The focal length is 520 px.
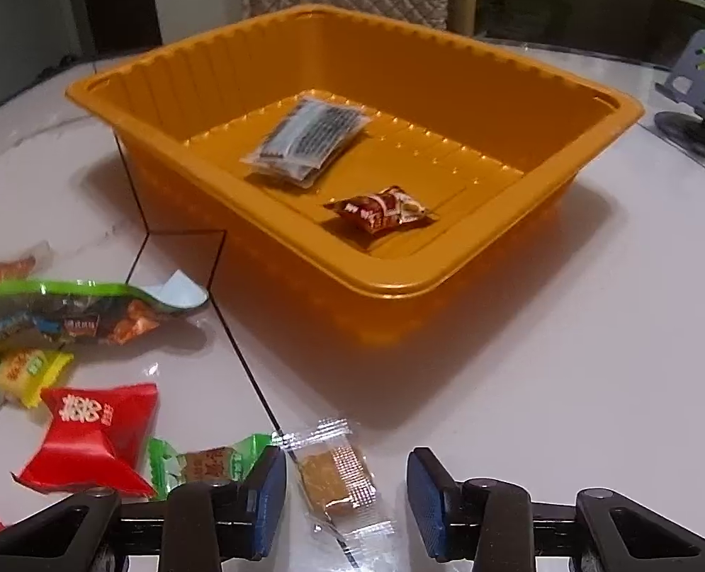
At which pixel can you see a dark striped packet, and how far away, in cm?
[307, 134], 29.9 cm

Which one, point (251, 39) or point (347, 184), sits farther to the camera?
point (251, 39)

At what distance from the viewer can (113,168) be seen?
0.334 metres

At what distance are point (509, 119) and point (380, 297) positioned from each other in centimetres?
20.9

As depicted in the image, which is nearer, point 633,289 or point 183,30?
point 633,289

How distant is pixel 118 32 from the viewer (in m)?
2.650

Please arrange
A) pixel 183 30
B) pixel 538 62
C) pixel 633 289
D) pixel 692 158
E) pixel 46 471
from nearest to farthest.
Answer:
pixel 46 471 → pixel 633 289 → pixel 538 62 → pixel 692 158 → pixel 183 30

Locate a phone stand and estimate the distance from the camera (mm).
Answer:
(701, 91), 334 mm

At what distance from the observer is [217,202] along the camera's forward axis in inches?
9.77

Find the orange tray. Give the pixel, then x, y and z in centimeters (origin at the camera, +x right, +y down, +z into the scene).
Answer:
(417, 289), at (1.8, 0.1, 14.5)

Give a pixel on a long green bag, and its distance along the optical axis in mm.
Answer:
(63, 321), 198 mm

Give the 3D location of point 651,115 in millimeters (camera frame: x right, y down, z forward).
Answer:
(266, -158, 403)

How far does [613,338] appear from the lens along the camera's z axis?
0.219 metres

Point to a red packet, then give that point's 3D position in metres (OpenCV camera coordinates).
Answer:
[95,438], at (-0.081, 0.047, 0.148)

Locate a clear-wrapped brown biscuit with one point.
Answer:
[336,473]

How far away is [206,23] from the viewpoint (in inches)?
50.03

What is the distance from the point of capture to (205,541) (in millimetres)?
70

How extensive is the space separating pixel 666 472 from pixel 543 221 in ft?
0.507

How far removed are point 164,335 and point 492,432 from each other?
14.4 centimetres

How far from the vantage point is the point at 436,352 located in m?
0.214

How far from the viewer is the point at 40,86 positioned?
494 mm

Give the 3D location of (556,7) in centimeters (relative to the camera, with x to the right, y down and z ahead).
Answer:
(52.1, -72.8, 115.8)

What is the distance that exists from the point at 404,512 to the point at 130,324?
5.23 inches
